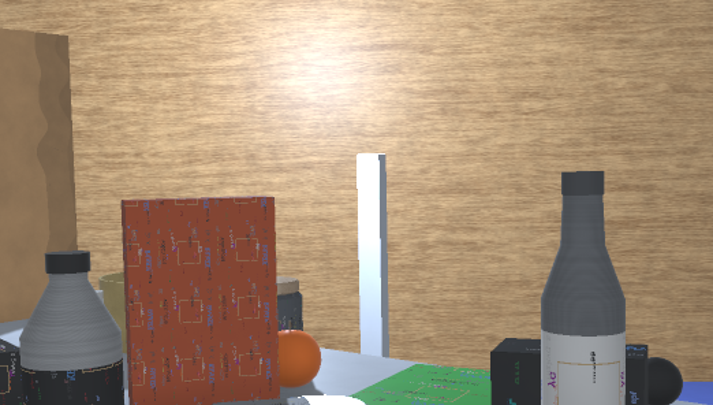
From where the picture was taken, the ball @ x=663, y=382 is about 87.2 cm away.
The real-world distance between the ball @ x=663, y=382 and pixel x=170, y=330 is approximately 47.3 cm.
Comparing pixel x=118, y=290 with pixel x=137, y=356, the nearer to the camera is pixel x=137, y=356.
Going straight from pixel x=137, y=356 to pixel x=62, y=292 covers 28.4 cm.
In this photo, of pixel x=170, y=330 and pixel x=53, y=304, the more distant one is pixel x=170, y=330.
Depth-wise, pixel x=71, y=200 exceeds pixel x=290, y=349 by 60.3 cm.
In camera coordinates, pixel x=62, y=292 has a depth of 60.1 cm.
